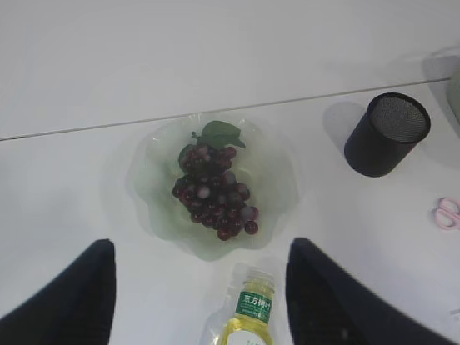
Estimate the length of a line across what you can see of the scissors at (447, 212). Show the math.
Real size ~ 4.8 cm
Edge pixels: (447, 197), (447, 229)
Size in pixels = 229 - 197 = 32 px
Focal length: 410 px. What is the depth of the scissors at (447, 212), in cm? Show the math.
Distance from the camera = focal length * real size / size in pixels = 410 * 4.8 / 32 = 61.5 cm
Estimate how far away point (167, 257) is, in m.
0.564
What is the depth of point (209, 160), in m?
0.574
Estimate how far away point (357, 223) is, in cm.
58.8
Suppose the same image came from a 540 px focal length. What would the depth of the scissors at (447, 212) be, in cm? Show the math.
Distance from the camera = focal length * real size / size in pixels = 540 * 4.8 / 32 = 81.0 cm
